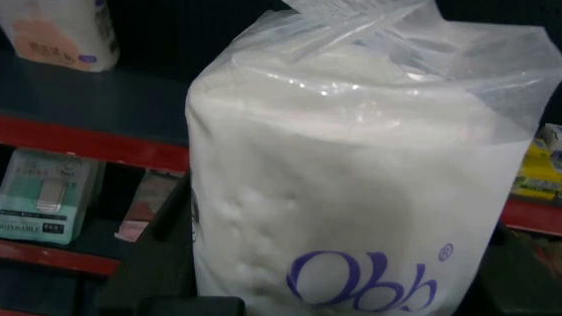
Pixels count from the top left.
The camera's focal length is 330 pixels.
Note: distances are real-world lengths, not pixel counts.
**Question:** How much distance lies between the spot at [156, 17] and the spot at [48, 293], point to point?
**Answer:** 76.5 centimetres

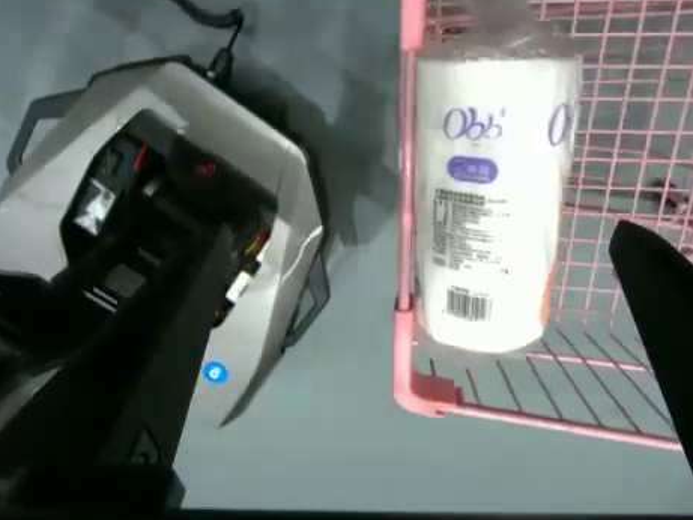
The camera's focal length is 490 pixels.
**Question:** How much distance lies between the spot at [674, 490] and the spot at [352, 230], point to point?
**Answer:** 101.9 centimetres

